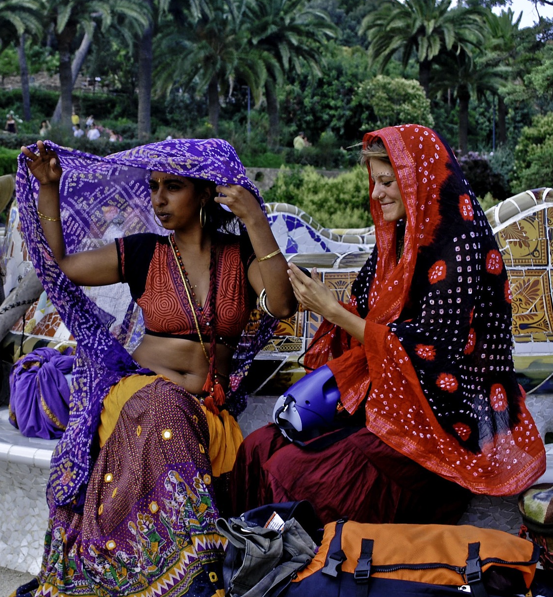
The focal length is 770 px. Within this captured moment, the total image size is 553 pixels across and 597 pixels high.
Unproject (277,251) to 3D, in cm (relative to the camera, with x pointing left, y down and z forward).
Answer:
(0, -18, 291)

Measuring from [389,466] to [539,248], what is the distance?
156cm

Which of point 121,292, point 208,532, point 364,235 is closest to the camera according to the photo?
point 208,532

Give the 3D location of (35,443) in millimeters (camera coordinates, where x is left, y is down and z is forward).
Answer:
(1121, 675, 3550)

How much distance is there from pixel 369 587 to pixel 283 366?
151 cm

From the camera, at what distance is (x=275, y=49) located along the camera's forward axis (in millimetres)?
34141

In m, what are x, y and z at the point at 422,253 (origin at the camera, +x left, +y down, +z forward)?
(-0.51, -0.16, 2.65)

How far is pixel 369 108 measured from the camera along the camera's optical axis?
124 ft

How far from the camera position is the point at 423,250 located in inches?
104

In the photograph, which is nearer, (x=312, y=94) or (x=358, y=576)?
(x=358, y=576)

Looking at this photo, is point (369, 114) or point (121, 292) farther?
point (369, 114)

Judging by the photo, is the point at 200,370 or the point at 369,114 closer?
the point at 200,370

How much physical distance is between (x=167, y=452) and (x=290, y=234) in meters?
3.54

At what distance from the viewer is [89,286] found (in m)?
3.18

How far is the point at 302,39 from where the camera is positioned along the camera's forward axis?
3408 cm

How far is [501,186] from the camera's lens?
20.1 m

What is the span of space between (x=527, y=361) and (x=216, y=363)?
56.3 inches

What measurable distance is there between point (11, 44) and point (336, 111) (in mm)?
21314

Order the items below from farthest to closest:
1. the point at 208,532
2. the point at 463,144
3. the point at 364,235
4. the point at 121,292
the point at 463,144, the point at 364,235, the point at 121,292, the point at 208,532

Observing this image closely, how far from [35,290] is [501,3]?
44.3ft

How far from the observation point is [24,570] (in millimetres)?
3554

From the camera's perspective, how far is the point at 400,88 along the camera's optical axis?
3263 centimetres

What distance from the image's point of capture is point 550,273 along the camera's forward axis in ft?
12.0
